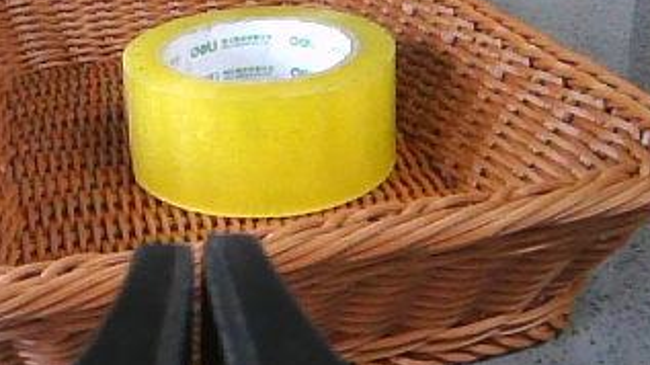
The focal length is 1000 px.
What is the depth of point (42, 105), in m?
0.488
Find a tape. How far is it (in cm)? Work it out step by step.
Location: (259, 113)
Edge pixels: (126, 112), (394, 112)
Size in pixels = 394 - 126 = 268 px
Physical size ≈ 10.3 cm
Depth = focal length * physical size / size in pixels = 1000 * 10.3 / 268 = 38.4 cm
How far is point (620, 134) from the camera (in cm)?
31.4
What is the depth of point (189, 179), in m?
0.372
